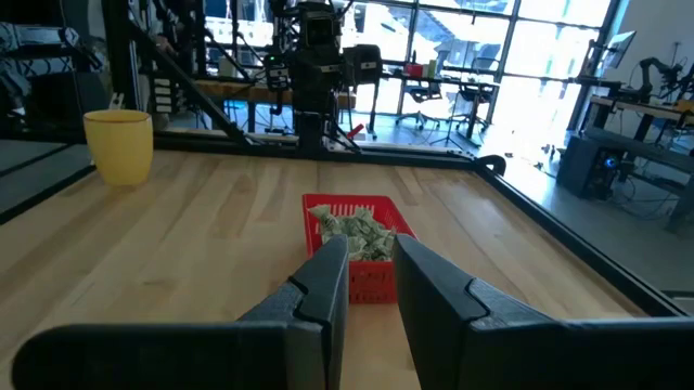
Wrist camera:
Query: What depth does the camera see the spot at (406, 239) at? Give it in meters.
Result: 0.103 meters
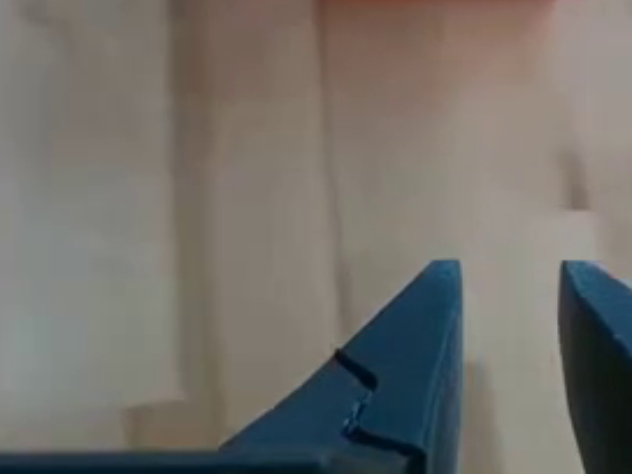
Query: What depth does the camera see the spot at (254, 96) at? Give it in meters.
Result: 0.223 meters
